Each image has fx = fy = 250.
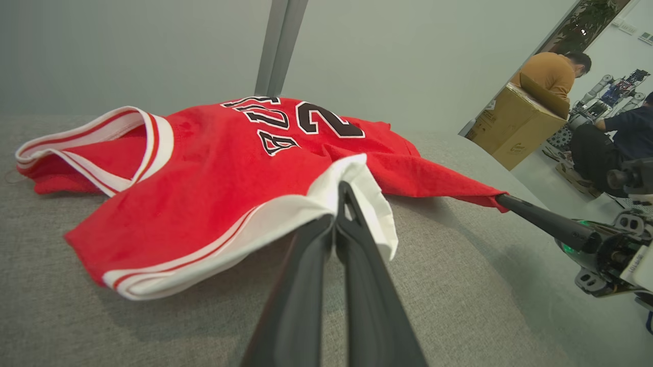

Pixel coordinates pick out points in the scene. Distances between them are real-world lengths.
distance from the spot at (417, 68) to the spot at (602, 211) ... 162 cm
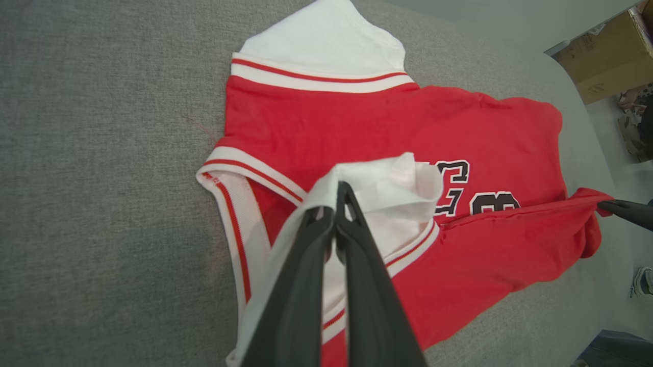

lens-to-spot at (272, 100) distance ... 16 cm
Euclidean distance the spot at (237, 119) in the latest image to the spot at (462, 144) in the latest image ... 19 cm
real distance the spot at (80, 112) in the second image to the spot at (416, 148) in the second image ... 21 cm
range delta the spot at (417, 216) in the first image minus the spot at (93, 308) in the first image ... 14 cm
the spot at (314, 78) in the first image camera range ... 56 cm
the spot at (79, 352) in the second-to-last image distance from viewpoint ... 10 cm
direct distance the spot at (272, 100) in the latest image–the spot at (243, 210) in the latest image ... 7 cm
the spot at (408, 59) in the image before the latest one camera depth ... 63 cm
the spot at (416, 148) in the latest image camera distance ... 20 cm
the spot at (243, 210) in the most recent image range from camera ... 14 cm
